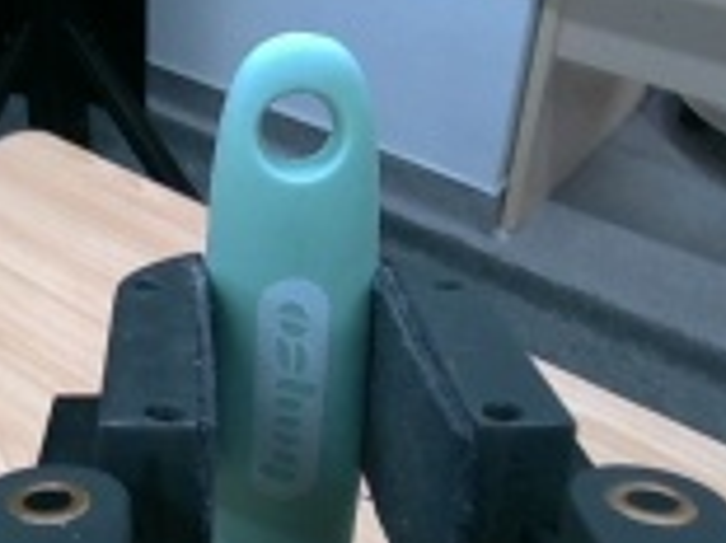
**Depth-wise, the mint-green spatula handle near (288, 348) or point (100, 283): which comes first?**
the mint-green spatula handle near (288, 348)

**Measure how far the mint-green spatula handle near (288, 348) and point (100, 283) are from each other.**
55.1 centimeters

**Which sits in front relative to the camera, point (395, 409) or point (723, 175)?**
point (395, 409)

